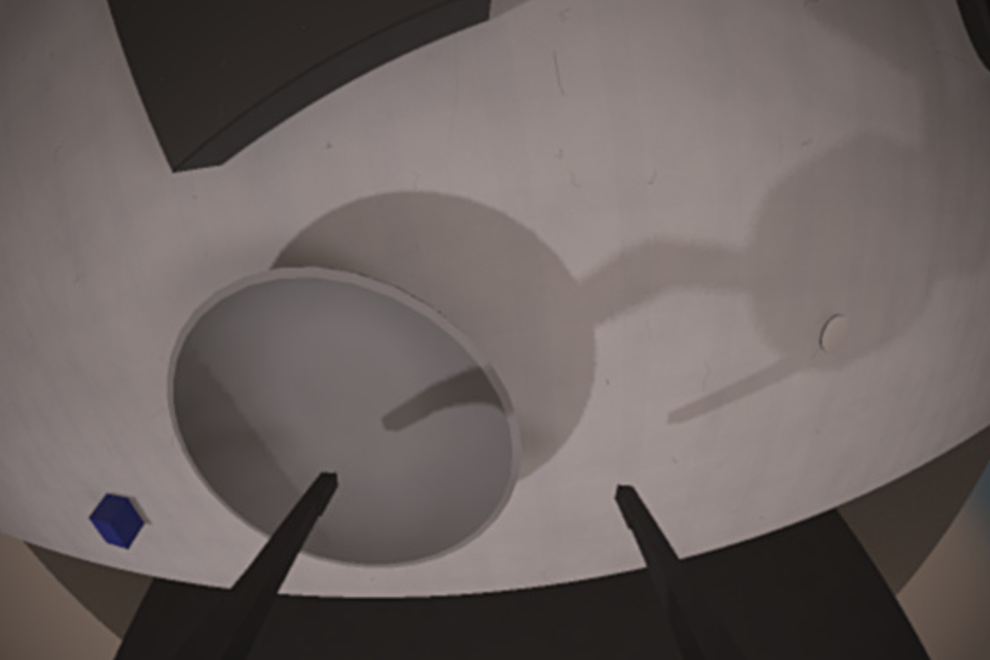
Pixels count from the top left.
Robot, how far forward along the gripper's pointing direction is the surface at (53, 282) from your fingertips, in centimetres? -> About 0.9 centimetres
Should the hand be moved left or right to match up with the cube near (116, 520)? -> Left
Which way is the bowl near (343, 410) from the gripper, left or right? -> Left
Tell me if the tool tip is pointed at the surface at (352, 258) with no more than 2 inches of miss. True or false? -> False
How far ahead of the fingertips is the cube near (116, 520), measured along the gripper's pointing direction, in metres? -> About 0.020 metres
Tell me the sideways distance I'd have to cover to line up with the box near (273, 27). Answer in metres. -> 0.054 metres left
